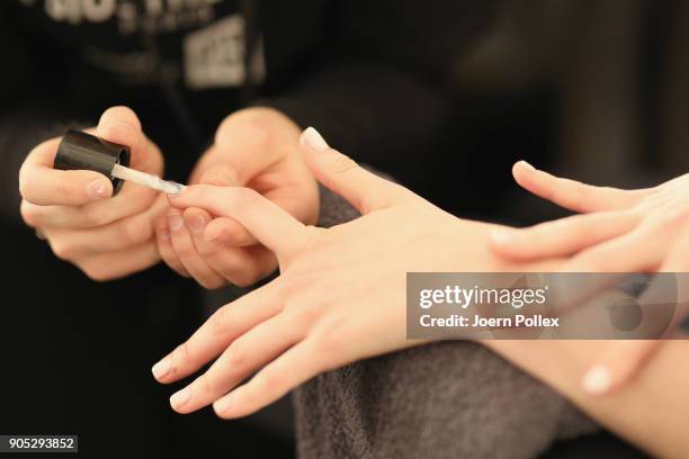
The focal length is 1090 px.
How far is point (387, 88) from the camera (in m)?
0.804
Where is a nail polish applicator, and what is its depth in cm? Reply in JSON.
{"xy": [106, 162], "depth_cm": 54.7}
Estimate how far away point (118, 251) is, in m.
0.627
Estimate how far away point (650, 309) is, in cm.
50.4
